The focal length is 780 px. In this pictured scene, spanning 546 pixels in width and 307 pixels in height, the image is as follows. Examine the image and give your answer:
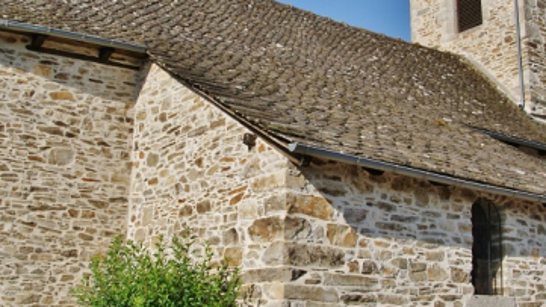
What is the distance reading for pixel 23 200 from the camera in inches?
380

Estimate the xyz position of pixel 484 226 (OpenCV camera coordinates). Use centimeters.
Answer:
(276, 94, 1032)

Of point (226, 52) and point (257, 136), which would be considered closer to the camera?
point (257, 136)

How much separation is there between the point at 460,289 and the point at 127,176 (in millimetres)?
4511

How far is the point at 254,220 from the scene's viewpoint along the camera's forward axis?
8.23 meters

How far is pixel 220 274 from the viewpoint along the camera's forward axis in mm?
8408

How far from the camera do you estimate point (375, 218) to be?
8.68m

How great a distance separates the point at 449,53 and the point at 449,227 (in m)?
9.09

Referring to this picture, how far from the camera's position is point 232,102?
8.94m

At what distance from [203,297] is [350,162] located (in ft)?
6.89

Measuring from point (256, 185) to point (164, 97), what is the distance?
2.40 meters

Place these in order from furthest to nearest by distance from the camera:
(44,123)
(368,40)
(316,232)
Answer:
(368,40), (44,123), (316,232)

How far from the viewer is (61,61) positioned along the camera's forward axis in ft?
33.4

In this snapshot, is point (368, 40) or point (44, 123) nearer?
point (44, 123)

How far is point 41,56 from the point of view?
10.1 meters

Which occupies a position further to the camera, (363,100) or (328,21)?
(328,21)

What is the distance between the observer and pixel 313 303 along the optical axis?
7.94 metres

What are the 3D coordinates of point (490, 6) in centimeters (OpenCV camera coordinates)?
(481, -324, 1741)

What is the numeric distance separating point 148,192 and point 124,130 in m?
1.02

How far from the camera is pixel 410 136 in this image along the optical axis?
10283mm

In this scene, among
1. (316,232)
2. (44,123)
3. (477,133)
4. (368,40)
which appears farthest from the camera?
(368,40)

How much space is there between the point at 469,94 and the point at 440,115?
2788 mm

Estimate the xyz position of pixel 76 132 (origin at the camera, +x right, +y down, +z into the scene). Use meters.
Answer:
(-2.57, -0.28, 10.17)
